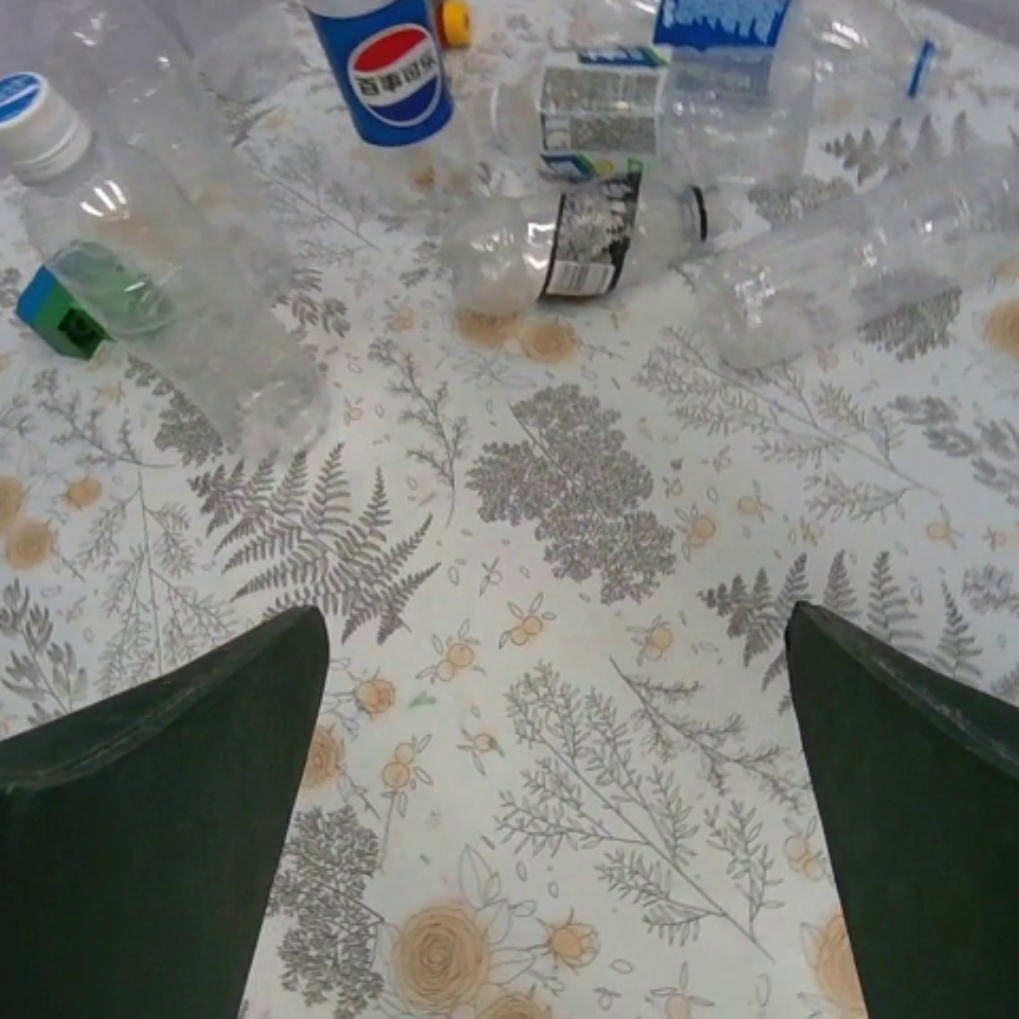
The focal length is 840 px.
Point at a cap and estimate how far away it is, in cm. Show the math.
Position in the image: (22, 111)
Opposite edges: (2, 150), (62, 98)
Apparent span = sqrt((62 - 2)**2 + (150 - 98)**2) = 79 px
Physical span ~ 2.7 cm
Depth = focal length * physical span / apparent span = 840 * 2.7 / 79 = 28.7 cm
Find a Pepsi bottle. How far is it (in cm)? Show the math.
Position in the image: (381, 43)
Opposite edges: (351, 114), (446, 78)
Apparent span = sqrt((446 - 351)**2 + (114 - 78)**2) = 102 px
Physical span ~ 5.4 cm
Depth = focal length * physical span / apparent span = 840 * 5.4 / 102 = 44.5 cm
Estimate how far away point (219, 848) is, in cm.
10.3
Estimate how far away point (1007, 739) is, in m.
0.09
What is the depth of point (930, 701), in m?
0.10
